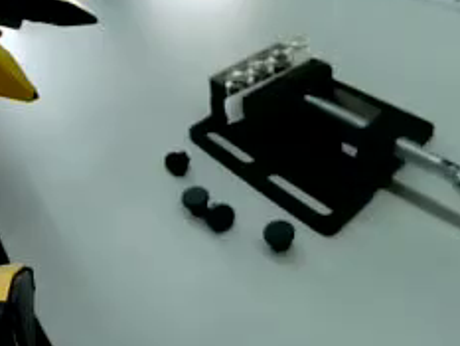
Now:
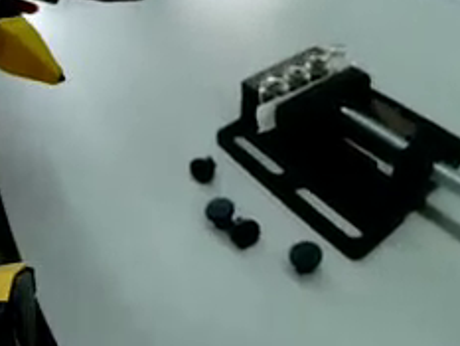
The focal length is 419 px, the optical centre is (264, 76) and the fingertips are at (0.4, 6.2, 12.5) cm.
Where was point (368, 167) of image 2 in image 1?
[334, 150]
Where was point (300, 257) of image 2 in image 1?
[274, 236]
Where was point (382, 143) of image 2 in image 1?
[345, 126]
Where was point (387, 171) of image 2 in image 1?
[352, 152]
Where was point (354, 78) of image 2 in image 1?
[316, 68]
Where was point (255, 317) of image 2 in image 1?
[234, 297]
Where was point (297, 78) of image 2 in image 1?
[261, 71]
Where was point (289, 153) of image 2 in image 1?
[258, 142]
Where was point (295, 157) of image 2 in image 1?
[264, 146]
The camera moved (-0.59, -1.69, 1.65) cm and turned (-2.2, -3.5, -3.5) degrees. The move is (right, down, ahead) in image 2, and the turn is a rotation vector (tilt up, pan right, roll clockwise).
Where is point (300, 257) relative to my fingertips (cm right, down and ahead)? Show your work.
Same point in image 1: (274, 236)
Lens distortion: too large to triangulate
Depth ~ 22.3 cm
Right of the camera ~ 2.1 cm
Down from the camera ~ 10.3 cm
From the fingertips = (right, down, depth) - fingertips = (2.1, 10.3, 22.3) - (0.4, 6.2, 12.5) = (1.7, 4.1, 9.8) cm
Would the fingertips close on that exact spot? no
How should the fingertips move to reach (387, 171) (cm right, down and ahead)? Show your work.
Same point in image 1: (352, 152)
Lens distortion: too large to triangulate
Depth ~ 27.0 cm
Right of the camera ~ 8.3 cm
Down from the camera ~ 6.4 cm
From the fingertips = (right, down, depth) - fingertips = (8.3, 6.4, 27.0) - (0.4, 6.2, 12.5) = (7.9, 0.2, 14.5) cm
Would the fingertips close on that exact spot? no
